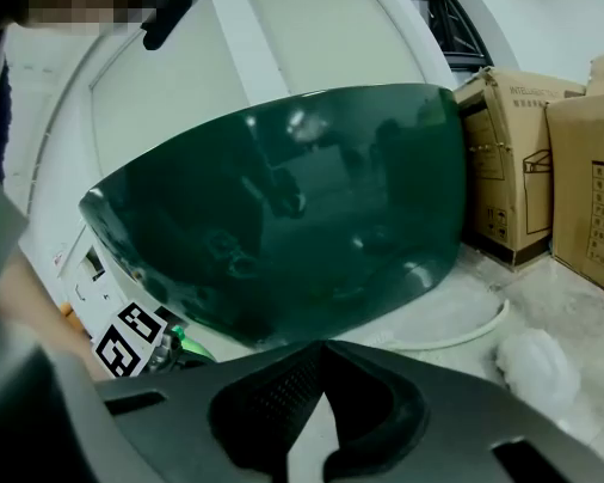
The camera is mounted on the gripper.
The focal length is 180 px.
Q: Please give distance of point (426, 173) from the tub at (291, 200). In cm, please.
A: 29.3 cm
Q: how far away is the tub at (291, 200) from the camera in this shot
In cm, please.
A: 30.7 cm
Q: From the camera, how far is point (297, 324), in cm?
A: 43.1 cm
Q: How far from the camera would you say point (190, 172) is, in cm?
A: 27.8 cm
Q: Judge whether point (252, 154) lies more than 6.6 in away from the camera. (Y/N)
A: Y
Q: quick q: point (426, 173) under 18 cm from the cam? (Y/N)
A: N
